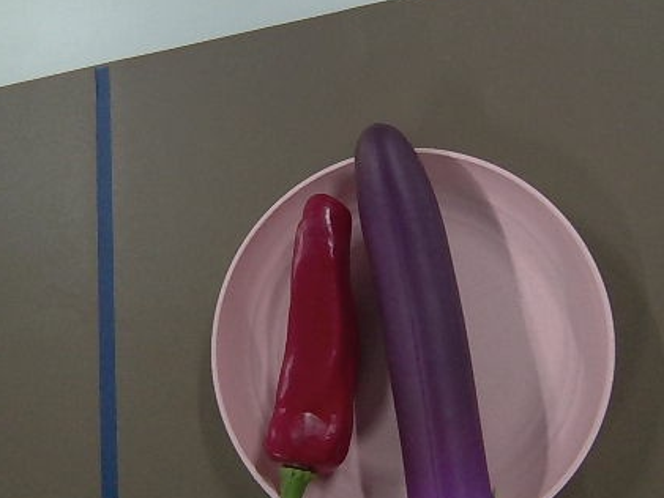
1. Say the depth of the surface at (x=625, y=207). I need it in centimetres. Number only.
37.5
2. What's the distance to the surface at (x=150, y=194) from the camera position? I need it in centimetres. Number only.
45.3
3. Checking: how far is the surface at (x=202, y=262) from my camera right now? I need it in centimetres. Number only.
43.2
4. Is the surface at (x=136, y=405) further back in the scene than the surface at (x=388, y=286)?
yes
5. What's the 3D distance the surface at (x=388, y=286) to the surface at (x=202, y=262)? I need it in centimetres. Number only.
13.3
6. What depth does the camera see the surface at (x=641, y=267) at? I need it in centimetres. Number only.
36.6
7. Is the surface at (x=363, y=186) out past 20 centimeters from the camera?
yes
